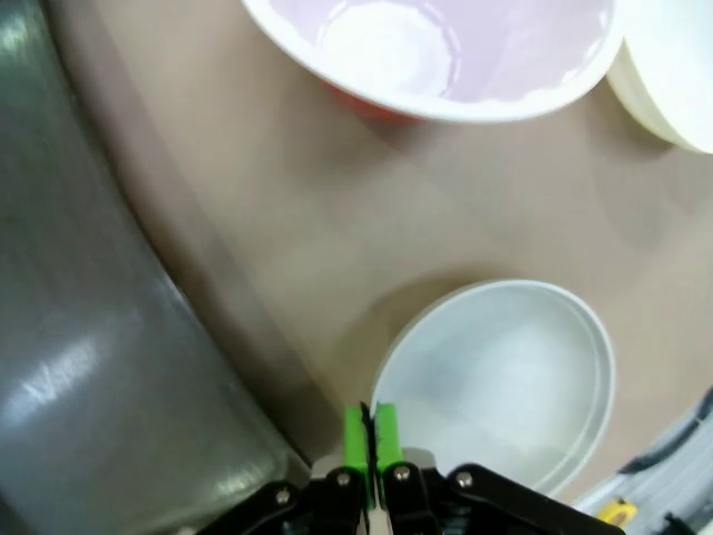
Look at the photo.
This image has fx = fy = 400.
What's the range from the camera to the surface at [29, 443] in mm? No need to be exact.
184

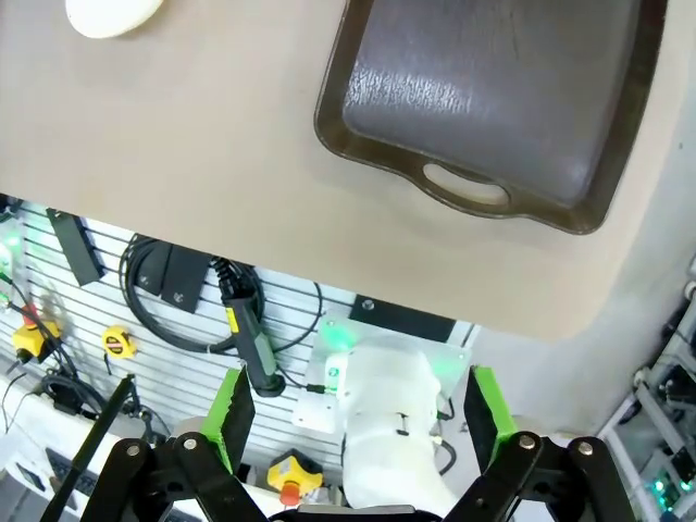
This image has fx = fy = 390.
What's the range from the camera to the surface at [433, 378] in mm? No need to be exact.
585

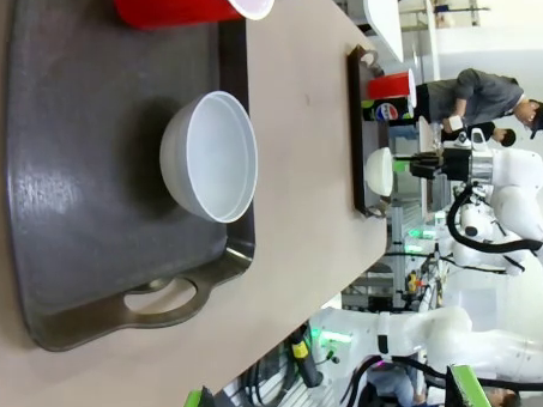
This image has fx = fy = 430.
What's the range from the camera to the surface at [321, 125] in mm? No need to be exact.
756

